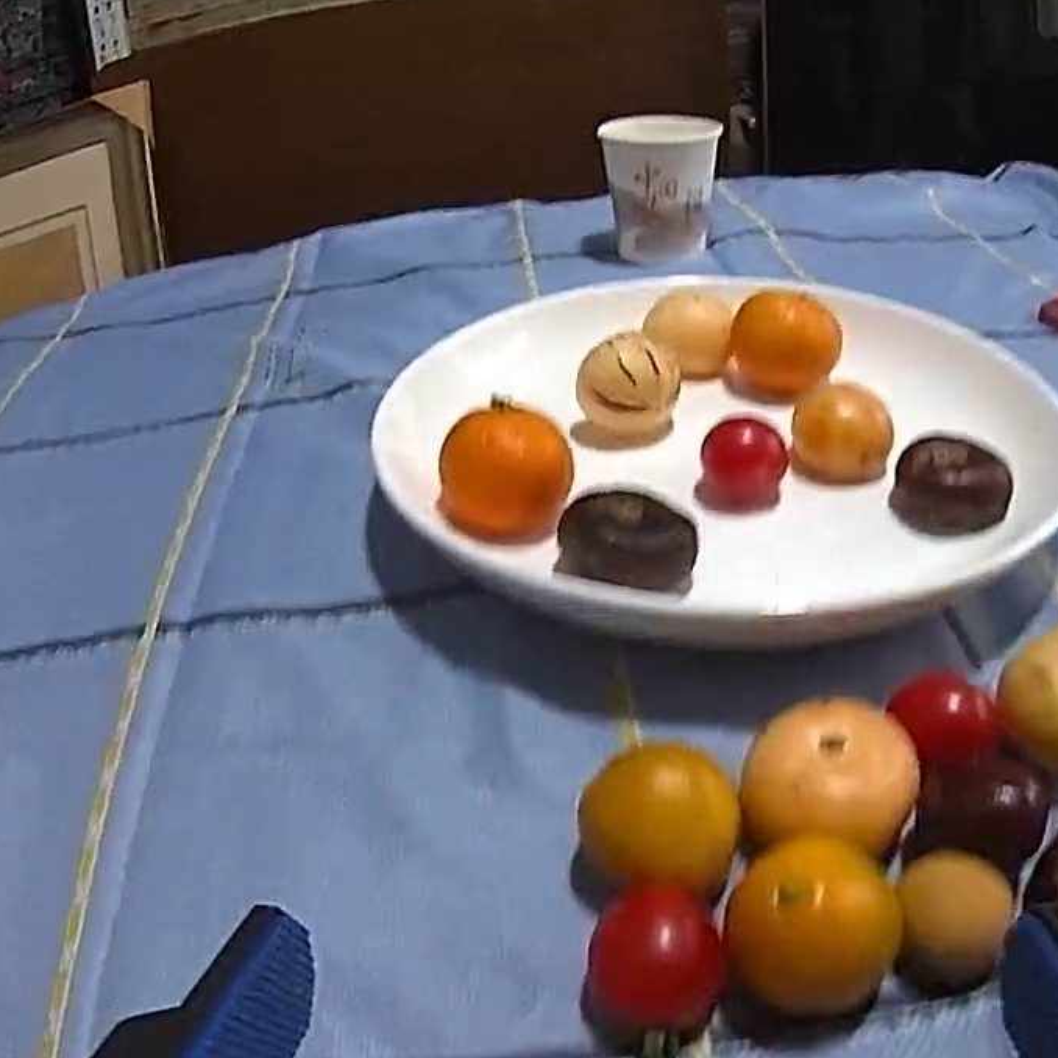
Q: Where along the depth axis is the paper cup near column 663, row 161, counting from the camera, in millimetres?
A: 486mm
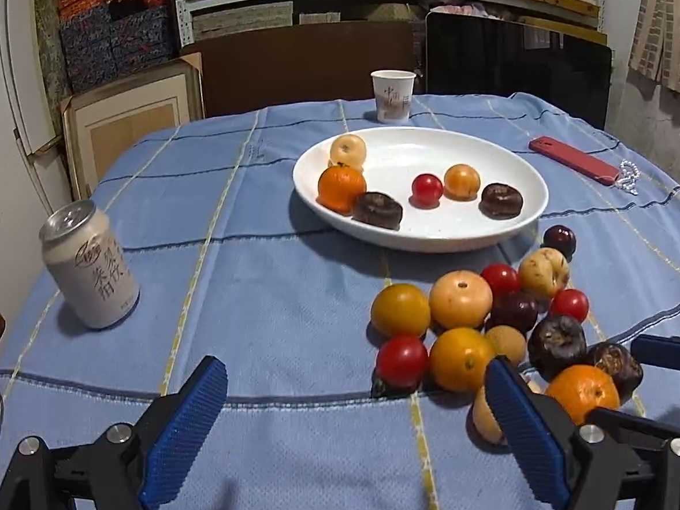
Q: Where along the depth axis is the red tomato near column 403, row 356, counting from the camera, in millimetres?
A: 189mm
